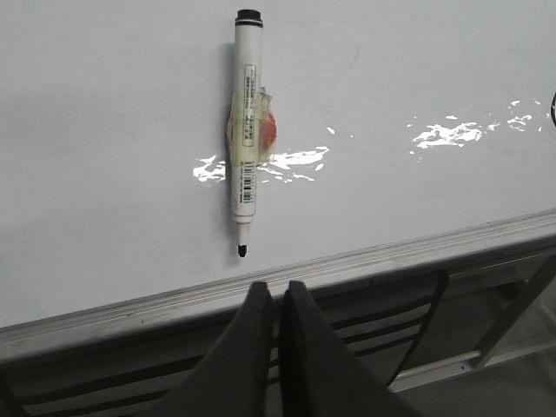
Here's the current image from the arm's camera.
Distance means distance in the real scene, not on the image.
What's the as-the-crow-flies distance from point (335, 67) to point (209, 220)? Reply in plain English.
12.3 centimetres or so.
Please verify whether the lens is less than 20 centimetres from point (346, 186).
No
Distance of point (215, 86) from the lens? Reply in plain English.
Around 25.1 centimetres.
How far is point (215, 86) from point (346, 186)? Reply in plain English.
I get 10.4 centimetres.
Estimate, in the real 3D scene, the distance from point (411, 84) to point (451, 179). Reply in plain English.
About 7.1 centimetres, straight-line.
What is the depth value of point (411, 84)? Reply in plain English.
It's 28.1 centimetres away.
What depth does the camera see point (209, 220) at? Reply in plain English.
Close to 26.0 centimetres.
